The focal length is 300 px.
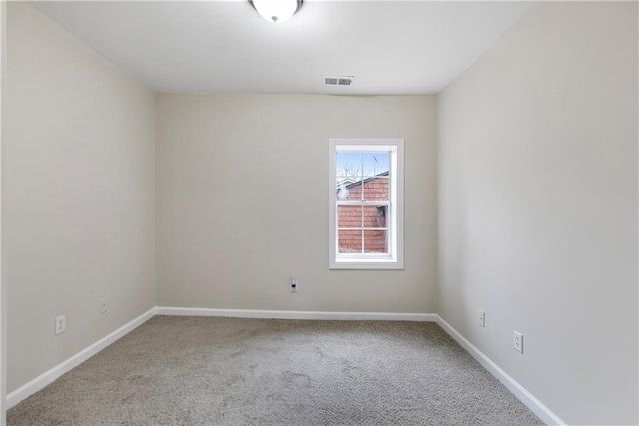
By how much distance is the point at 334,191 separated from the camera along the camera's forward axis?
10.8 ft

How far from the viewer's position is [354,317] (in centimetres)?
327

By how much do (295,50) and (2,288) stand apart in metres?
2.23

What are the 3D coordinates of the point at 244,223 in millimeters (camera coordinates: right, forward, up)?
(-844, 3309, -117)

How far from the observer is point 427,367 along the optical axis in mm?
2307

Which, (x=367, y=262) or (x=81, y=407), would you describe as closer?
(x=81, y=407)

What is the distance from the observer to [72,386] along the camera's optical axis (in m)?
2.03

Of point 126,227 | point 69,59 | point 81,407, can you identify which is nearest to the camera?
point 81,407

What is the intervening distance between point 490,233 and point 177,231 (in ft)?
10.2

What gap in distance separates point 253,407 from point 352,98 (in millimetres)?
2960

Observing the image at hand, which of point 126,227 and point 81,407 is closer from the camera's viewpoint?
point 81,407

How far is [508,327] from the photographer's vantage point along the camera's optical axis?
2049 millimetres

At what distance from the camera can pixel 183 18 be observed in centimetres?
196

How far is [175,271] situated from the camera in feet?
10.9

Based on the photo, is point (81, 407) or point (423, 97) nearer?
point (81, 407)

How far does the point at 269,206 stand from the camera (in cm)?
329

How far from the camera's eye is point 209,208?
3.31m

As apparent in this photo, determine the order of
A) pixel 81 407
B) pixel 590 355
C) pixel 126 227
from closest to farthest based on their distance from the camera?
pixel 590 355
pixel 81 407
pixel 126 227

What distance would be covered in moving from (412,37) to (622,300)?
1.98 meters

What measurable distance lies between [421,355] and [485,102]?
2.12 meters

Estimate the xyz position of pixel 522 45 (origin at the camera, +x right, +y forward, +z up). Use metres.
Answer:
(1.32, 1.91, 1.08)

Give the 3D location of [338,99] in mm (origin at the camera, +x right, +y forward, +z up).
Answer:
(215, 3268, 1253)

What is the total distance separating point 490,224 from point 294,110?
2.25 m
